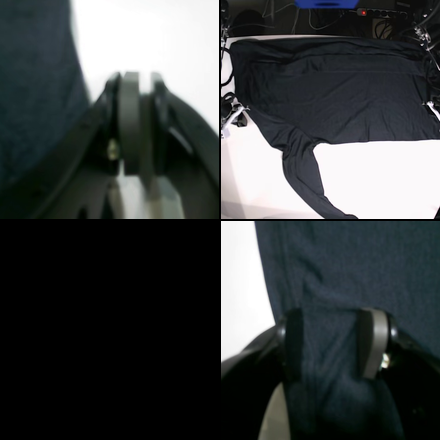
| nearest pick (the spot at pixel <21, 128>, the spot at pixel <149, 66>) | the spot at pixel <149, 66> |
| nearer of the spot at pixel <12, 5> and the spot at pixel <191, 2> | the spot at pixel <191, 2> |
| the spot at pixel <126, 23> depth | 12.4 cm |
